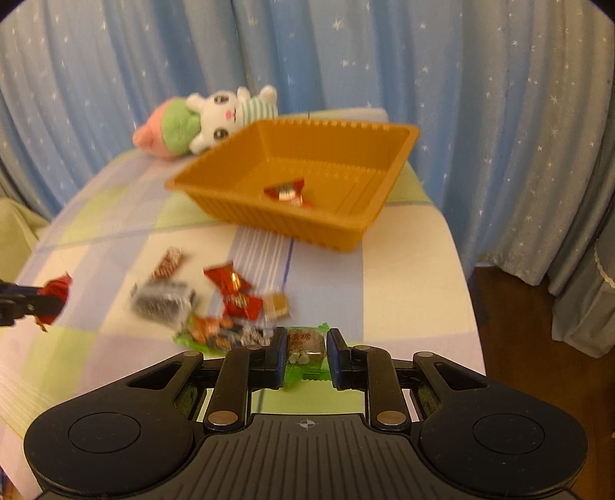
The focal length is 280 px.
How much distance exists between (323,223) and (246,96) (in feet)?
1.370

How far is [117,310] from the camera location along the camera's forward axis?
0.289 meters

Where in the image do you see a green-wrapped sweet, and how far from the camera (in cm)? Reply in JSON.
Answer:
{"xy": [305, 346], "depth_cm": 12.9}

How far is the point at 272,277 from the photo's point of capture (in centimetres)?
28.7

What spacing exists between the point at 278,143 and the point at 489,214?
864mm

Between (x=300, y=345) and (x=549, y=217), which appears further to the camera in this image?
(x=549, y=217)

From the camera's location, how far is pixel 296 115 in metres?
0.622

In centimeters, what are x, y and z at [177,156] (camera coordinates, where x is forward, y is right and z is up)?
(55.3, -28.4, 24.1)

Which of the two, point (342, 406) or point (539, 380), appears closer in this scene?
point (342, 406)

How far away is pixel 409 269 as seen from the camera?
0.264 m

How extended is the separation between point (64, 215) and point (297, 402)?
0.729 metres

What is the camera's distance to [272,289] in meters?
0.276

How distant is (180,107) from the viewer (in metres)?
0.489

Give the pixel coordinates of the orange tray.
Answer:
(348, 230)

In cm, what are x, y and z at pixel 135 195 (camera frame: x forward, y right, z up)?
(48.4, -33.7, 14.0)

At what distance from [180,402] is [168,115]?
59.2cm

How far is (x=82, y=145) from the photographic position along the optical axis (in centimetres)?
75.8

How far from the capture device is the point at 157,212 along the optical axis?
0.418m

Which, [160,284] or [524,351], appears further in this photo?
[524,351]
